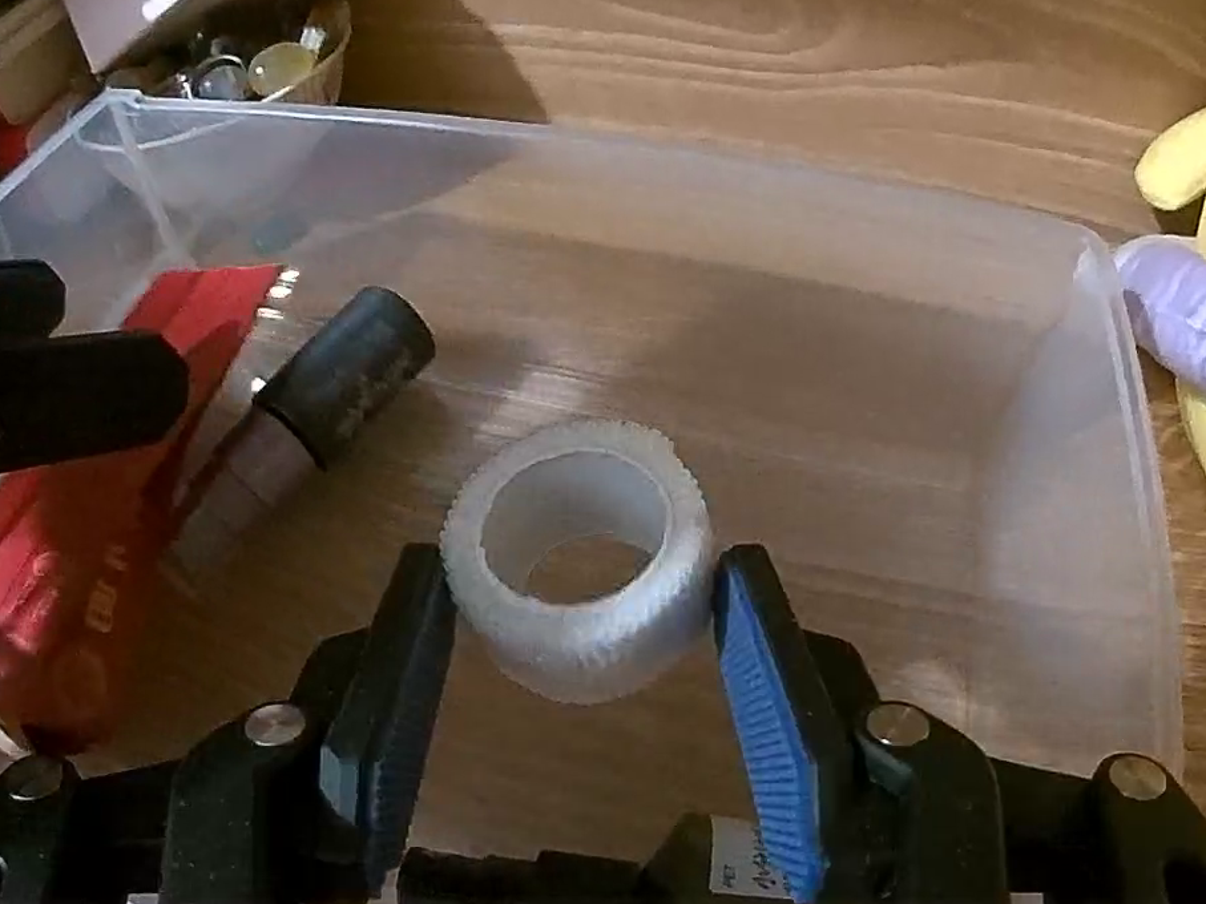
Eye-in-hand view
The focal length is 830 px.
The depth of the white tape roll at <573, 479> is 0.126 m.
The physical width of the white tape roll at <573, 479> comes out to 0.037 m.
